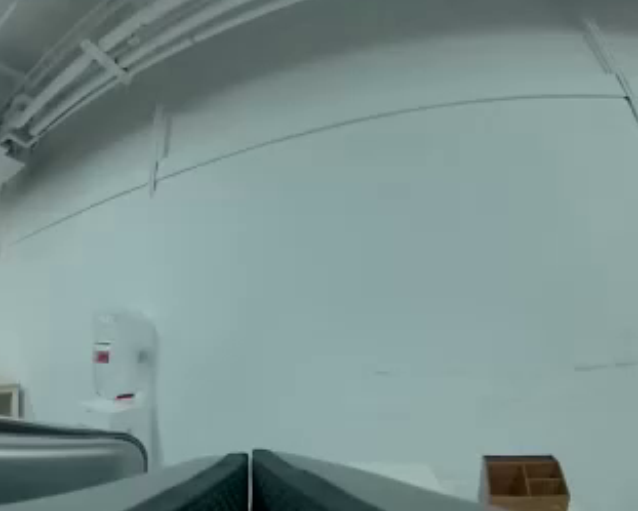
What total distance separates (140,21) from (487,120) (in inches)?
66.80

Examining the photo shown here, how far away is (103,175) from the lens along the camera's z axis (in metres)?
1.894

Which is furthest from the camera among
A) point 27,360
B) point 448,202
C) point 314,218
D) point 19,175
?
point 19,175

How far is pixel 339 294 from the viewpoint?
1222mm

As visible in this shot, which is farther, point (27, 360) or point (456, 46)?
point (27, 360)

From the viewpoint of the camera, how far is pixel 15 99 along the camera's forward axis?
5.352ft

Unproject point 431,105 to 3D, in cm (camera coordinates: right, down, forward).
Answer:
(49.9, -64.4, 130.9)

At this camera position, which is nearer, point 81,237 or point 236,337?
point 236,337

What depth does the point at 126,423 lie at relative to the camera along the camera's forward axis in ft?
3.660

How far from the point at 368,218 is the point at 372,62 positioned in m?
0.820

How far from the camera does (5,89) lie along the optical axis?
1.755 meters

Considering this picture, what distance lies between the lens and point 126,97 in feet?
6.732

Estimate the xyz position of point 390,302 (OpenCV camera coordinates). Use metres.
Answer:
(0.269, 0.171, 1.161)

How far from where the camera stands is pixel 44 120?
5.483 feet

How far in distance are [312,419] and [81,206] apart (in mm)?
2199

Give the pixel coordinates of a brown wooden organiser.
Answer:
(524, 483)

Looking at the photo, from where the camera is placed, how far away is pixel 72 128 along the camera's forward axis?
2.259 m

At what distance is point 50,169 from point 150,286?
2032 mm
